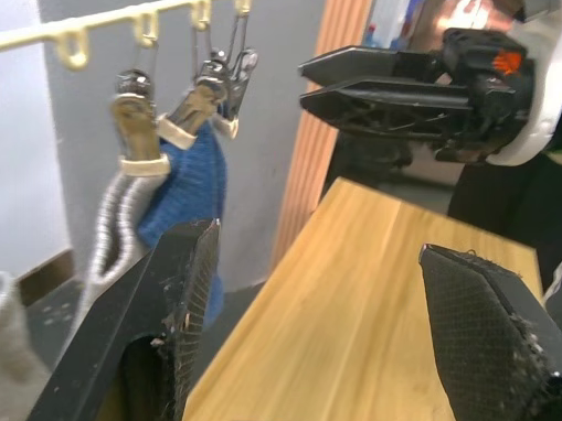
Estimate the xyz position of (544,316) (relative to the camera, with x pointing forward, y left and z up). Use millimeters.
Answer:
(68, -43, -17)

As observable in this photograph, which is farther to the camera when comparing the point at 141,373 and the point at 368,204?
the point at 368,204

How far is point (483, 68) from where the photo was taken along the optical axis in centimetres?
18.3

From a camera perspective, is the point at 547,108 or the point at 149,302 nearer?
the point at 149,302

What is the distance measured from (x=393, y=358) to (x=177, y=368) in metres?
0.361

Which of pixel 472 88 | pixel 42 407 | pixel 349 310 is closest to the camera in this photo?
pixel 42 407

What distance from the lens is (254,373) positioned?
351 mm

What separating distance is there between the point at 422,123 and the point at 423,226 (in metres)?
0.435

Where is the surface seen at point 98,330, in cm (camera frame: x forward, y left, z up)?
(6.3, 2.7, -1.8)

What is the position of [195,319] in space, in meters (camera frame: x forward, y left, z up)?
(0.075, 0.015, -0.019)

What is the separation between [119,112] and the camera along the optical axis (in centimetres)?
18.8

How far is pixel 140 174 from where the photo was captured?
0.694ft

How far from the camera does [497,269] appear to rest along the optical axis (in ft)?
0.259

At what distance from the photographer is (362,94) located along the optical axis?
173 mm

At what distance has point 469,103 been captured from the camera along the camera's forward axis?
184 millimetres

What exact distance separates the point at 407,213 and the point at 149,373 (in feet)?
1.926

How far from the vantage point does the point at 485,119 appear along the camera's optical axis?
18.7 cm

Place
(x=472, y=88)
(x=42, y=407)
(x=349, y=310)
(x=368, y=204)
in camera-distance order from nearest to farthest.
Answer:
(x=42, y=407) → (x=472, y=88) → (x=349, y=310) → (x=368, y=204)

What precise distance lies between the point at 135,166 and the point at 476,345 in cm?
17.5

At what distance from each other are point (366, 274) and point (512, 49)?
324mm

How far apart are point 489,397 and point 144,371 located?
0.181 ft

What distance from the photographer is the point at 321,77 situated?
0.761 ft

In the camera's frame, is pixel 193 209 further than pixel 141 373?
Yes
